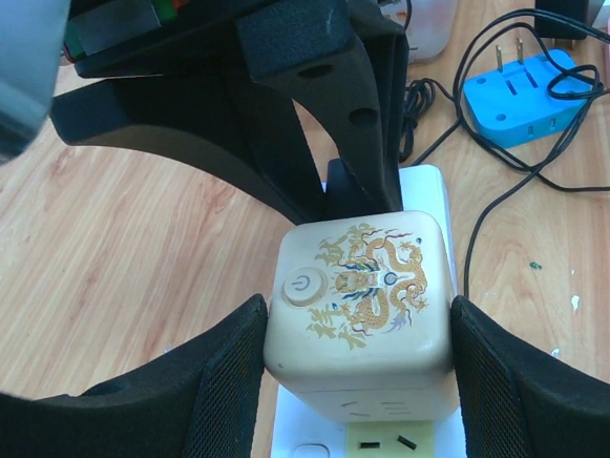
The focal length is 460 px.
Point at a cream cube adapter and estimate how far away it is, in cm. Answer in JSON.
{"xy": [362, 293], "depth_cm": 13.6}
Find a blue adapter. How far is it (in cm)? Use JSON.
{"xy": [517, 115], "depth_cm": 25.8}
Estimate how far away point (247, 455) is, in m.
0.11
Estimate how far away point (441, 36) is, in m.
0.30
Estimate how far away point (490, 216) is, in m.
0.25
